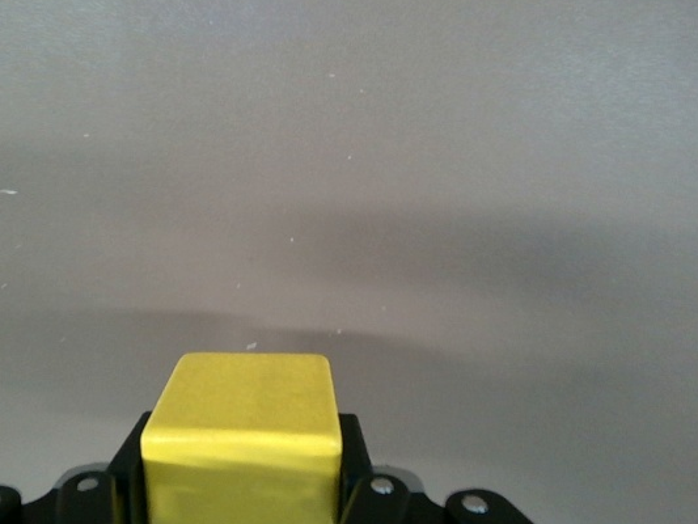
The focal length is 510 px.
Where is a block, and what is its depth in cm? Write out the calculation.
Location: (242, 447)
Edge pixels: (143, 461), (341, 461)
Size in pixels = 341 − 143 = 198 px
Real size ≈ 4.8 cm
Distance = focal length × real size ÷ size in pixels = 510 × 4.8 ÷ 198 = 12.4 cm
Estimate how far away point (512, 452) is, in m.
0.24
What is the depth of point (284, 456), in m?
0.12
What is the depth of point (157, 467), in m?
0.12
